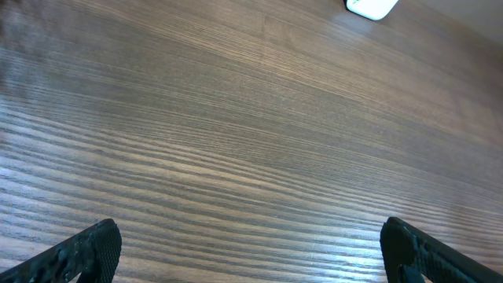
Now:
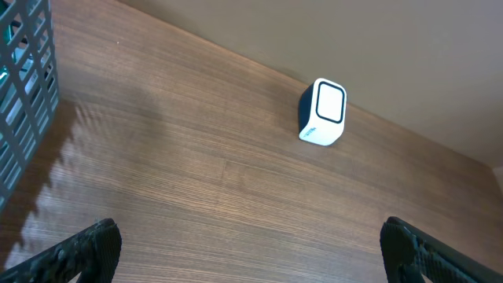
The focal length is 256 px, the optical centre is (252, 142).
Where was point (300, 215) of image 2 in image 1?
[366, 85]
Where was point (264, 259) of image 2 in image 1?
[334, 126]
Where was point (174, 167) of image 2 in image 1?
[198, 10]
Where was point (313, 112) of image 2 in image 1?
out of view
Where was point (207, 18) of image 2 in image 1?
out of view
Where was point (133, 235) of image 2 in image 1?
[151, 75]
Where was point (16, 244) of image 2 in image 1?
out of view
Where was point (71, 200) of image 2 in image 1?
[52, 23]
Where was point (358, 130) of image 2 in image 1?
[408, 14]
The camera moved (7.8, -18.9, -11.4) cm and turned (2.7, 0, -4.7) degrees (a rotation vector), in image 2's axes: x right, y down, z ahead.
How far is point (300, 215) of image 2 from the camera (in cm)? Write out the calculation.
Match in image 1: (366, 85)
Lens distortion: small
Corrected for the turn = (366, 85) rotated by (-2.7, 0, 4.7) degrees = (369, 107)
Disparity in y = 107 − 215 = -108 px
Pixels from centre = 107 − 142 = -35 px
Depth = (focal length × move down − pixels from centre × move ahead) ÷ disparity = (256 × (-18.9) − (-35) × (-11.4)) ÷ (-108) = (-4838.4 − 399) ÷ (-108) = -5237.4 ÷ (-108) = 48.5 cm
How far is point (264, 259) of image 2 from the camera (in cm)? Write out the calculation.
Match in image 1: (334, 126)
Lens distortion: small
Corrected for the turn = (334, 126) rotated by (-2.7, 0, 4.7) degrees = (334, 145)
Disparity in y = 145 − 259 = -114 px
Pixels from centre = 145 − 142 = 3 px
Depth = (focal length × move down − pixels from centre × move ahead) ÷ disparity = (256 × (-18.9) − 3 × (-11.4)) ÷ (-114) = (-4838.4 − (-34.2)) ÷ (-114) = -4804.2 ÷ (-114) = 42.1 cm
